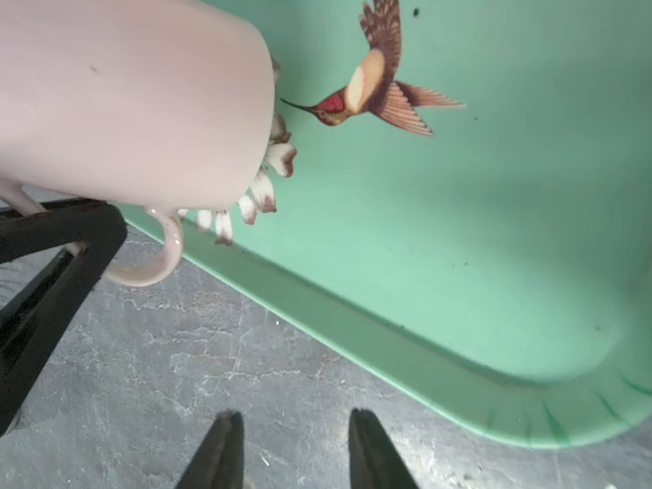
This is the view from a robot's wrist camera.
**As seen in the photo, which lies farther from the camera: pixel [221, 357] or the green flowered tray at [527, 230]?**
Pixel [221, 357].

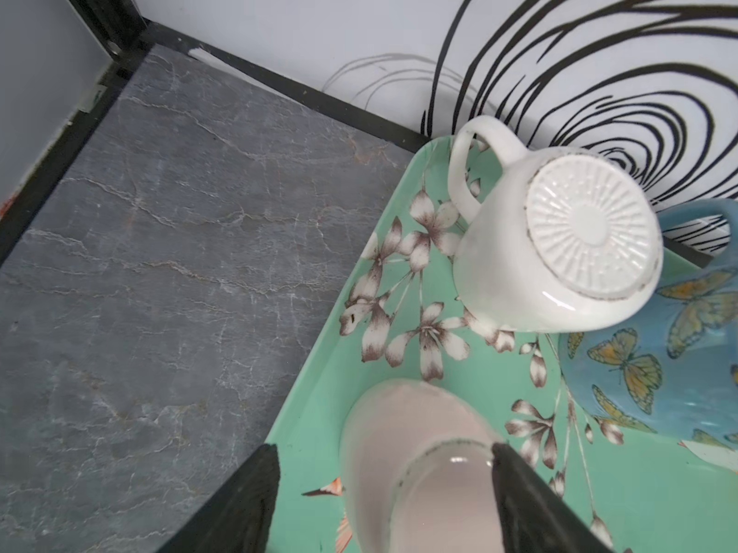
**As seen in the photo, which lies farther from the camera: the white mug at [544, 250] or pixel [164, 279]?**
Pixel [164, 279].

